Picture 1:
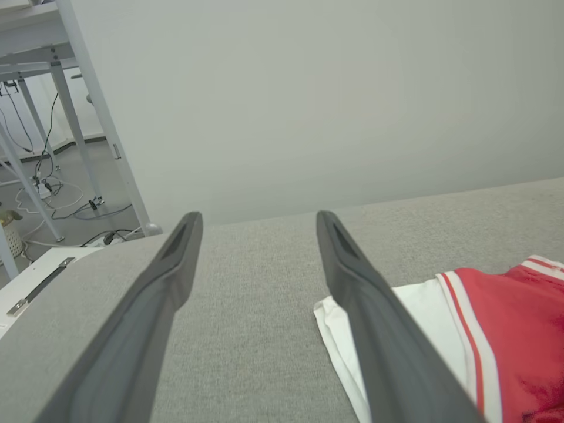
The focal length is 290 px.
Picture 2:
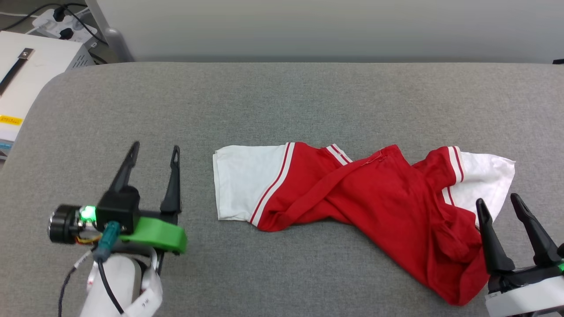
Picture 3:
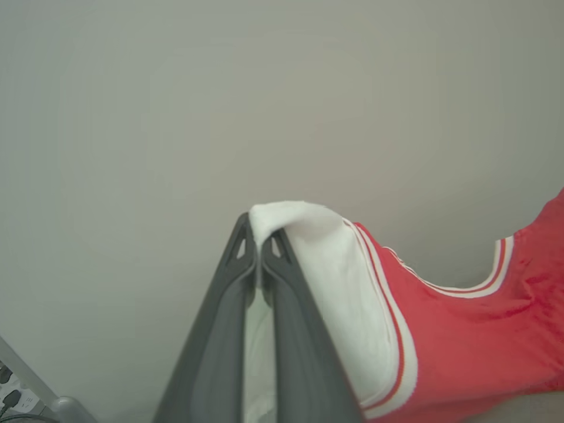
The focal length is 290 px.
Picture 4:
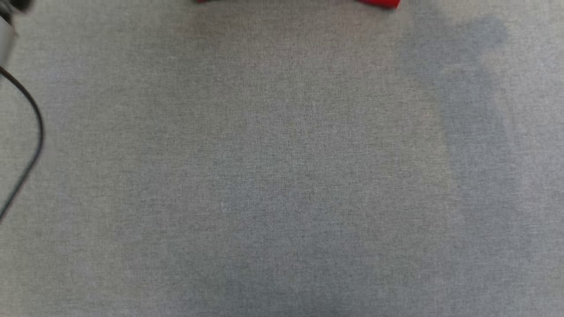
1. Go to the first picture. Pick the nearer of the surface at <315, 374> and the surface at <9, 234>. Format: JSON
{"result": "surface at <315, 374>"}
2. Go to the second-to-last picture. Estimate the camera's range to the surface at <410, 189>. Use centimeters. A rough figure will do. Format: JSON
{"result_cm": 42}
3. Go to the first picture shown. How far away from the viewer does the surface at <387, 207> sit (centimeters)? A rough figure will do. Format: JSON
{"result_cm": 43}
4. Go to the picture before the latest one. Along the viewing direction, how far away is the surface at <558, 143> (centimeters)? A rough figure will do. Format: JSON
{"result_cm": 49}
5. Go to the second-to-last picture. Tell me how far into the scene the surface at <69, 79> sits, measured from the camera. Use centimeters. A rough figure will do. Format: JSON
{"result_cm": 23}
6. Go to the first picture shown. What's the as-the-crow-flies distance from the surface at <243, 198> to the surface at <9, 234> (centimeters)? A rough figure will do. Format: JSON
{"result_cm": 99}
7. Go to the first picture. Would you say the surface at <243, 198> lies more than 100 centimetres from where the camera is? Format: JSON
{"result": false}
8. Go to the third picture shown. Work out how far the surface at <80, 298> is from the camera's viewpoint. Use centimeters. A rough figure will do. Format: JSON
{"result_cm": 33}
